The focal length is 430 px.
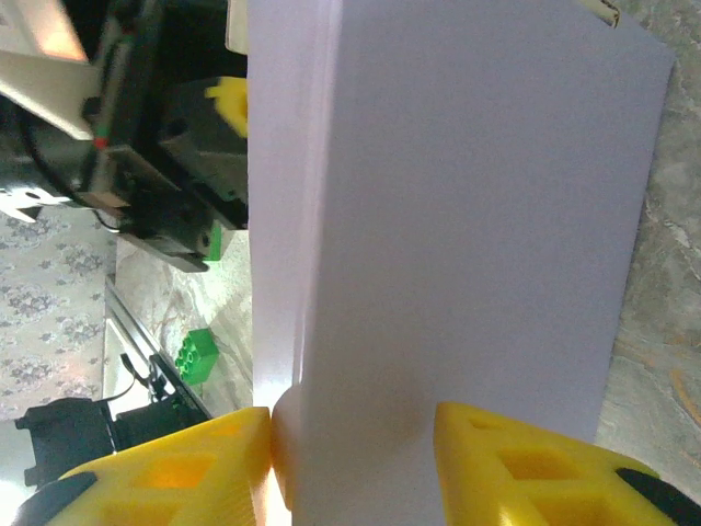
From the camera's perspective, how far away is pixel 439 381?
0.335 feet

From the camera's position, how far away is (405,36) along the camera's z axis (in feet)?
0.255

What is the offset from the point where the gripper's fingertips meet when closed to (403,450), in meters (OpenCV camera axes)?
(0.011, 0.007, 0.003)

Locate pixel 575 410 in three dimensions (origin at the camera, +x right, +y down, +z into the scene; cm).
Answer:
(8.2, 5.4, 15.5)

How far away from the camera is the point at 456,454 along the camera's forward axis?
7.6 centimetres

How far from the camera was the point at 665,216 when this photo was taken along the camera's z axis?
5.95 inches

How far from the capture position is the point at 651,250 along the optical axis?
155mm

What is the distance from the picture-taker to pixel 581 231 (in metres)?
0.134

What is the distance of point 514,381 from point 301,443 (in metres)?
0.071

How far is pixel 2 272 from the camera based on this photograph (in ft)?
1.863

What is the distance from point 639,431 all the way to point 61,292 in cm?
71.2

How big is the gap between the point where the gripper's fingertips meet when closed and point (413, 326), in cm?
2.5

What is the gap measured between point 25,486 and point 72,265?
14.88 inches

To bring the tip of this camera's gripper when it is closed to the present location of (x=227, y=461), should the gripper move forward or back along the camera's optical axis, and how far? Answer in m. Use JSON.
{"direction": "back", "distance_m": 0.026}

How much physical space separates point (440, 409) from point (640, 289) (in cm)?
11.5

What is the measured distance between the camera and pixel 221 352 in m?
0.399

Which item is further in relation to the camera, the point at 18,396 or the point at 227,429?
the point at 18,396

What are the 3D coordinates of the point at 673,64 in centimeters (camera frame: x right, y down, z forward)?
(11.1, -6.9, 14.6)

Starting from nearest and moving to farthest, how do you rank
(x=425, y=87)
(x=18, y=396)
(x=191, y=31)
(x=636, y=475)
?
(x=636, y=475), (x=425, y=87), (x=191, y=31), (x=18, y=396)

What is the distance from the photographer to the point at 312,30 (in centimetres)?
7.4

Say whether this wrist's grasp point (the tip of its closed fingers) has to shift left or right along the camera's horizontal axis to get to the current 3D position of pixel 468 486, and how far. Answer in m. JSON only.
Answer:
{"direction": "right", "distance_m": 0.018}

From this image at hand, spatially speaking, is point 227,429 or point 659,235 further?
point 659,235

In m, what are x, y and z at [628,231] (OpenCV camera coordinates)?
(0.100, -0.011, 0.153)

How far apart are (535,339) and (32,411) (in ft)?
1.370

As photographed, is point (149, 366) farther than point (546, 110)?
Yes

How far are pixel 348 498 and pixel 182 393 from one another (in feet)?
1.396

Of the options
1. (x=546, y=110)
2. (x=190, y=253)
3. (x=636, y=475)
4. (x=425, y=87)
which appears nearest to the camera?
(x=636, y=475)
